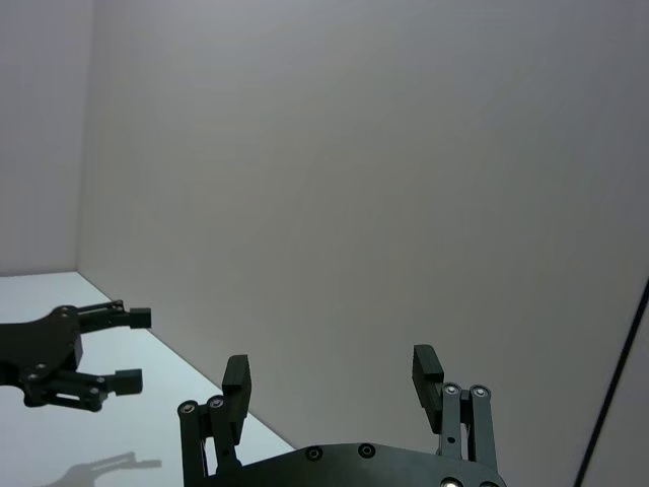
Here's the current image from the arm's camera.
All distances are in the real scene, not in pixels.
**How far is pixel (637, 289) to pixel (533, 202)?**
89 mm

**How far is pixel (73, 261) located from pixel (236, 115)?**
657 mm

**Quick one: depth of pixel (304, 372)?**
469 mm

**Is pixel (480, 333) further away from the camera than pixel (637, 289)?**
Yes

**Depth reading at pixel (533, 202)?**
304 mm

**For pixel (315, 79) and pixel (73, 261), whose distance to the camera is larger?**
Pixel (73, 261)

